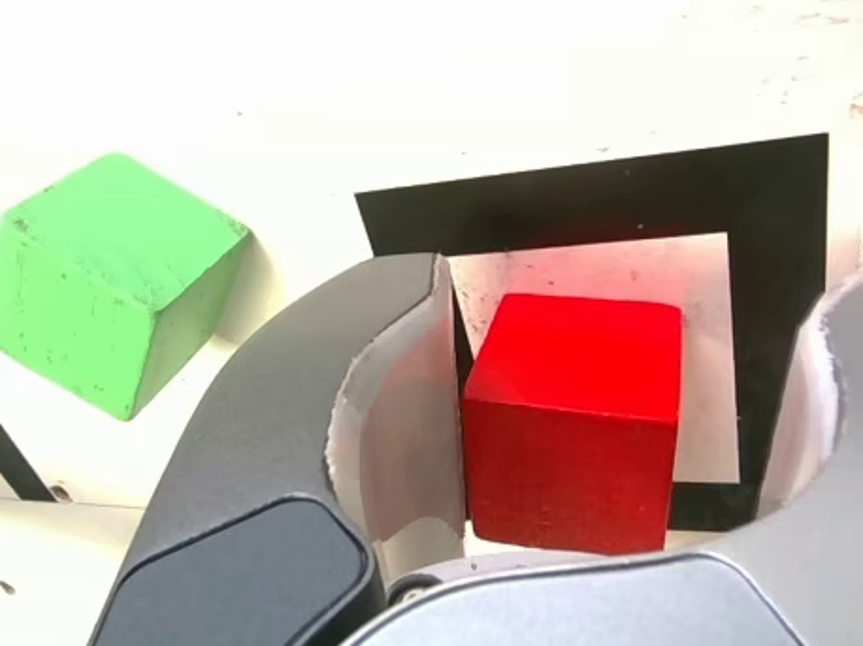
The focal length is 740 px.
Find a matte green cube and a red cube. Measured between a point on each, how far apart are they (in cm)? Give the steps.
Matte green cube: at (115, 264), depth ≈ 15.6 cm
Red cube: at (571, 390), depth ≈ 14.0 cm
Offset in the image plane ≈ 9.8 cm
Depth offset = 15.6 - 14.0 = 1.6 cm
Total distance = √(offset in the image plane² + depth offset²) = √(9.8² + 1.6²) = 9.9 cm
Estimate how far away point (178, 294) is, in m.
0.16
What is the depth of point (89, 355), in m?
0.16
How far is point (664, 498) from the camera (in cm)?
13.9
